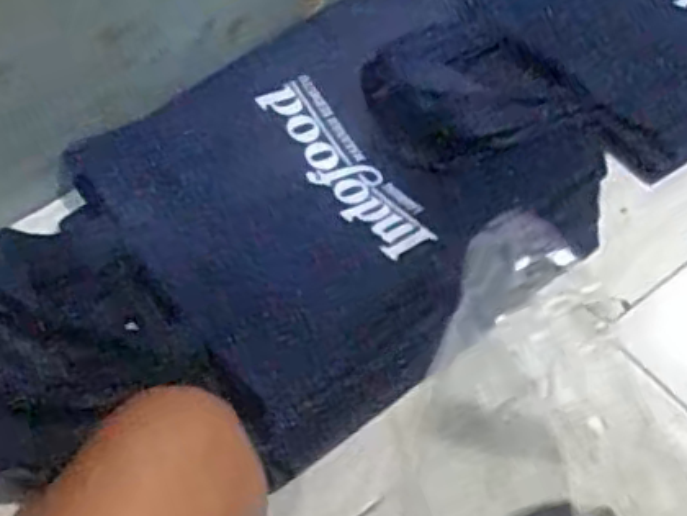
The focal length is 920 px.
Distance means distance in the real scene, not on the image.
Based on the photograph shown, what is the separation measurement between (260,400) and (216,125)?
0.267 m

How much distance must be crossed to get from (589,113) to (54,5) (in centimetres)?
46.3

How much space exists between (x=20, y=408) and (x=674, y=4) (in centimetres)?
73.8

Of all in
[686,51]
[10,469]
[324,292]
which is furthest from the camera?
[686,51]

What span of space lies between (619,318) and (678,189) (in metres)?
0.149

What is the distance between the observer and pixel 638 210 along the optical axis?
2.614 ft

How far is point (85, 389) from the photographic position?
65.8cm

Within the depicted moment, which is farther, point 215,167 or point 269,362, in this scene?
point 215,167

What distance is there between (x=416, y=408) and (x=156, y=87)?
1.155ft

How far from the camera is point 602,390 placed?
707 mm

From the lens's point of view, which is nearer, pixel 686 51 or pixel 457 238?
pixel 457 238

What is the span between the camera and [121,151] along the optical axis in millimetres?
802

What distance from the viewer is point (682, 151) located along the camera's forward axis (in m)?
0.834

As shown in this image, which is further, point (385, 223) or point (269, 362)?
point (385, 223)

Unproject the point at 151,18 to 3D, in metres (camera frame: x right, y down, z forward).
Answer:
(-0.156, -0.193, 0.729)

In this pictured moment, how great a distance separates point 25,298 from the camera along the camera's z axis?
0.657 m

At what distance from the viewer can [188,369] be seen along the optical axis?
67.1cm

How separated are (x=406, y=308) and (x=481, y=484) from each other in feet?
0.464

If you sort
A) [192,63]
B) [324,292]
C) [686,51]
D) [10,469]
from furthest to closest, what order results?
[686,51] → [192,63] → [324,292] → [10,469]

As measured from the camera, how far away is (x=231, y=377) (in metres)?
0.681

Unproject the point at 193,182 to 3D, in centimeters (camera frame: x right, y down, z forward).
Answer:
(-13.1, -6.6, 79.1)

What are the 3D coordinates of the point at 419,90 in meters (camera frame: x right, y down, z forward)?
(0.068, -0.151, 0.832)

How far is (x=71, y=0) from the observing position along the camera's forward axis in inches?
26.64
